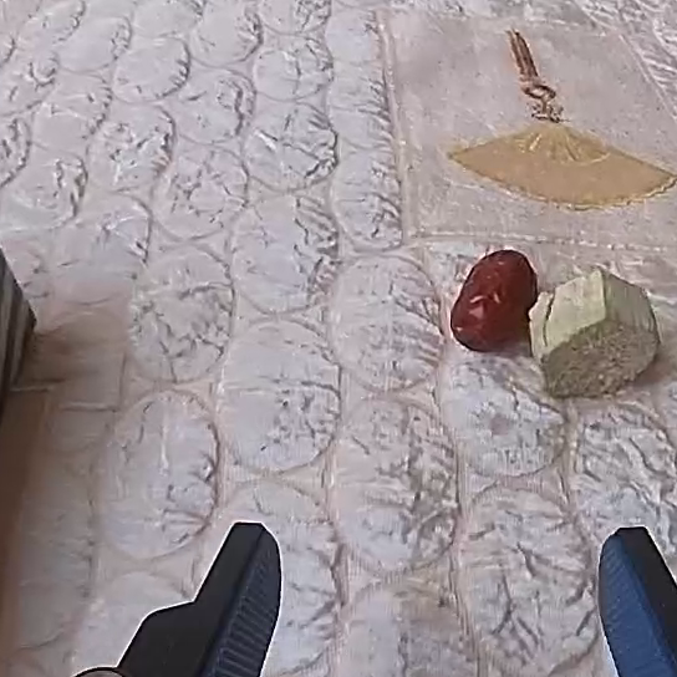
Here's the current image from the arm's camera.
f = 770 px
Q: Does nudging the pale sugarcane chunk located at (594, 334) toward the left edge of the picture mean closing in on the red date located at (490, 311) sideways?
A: Yes.
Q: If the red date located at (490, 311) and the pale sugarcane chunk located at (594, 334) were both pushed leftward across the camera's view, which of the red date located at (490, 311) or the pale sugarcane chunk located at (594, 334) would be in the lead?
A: The red date.
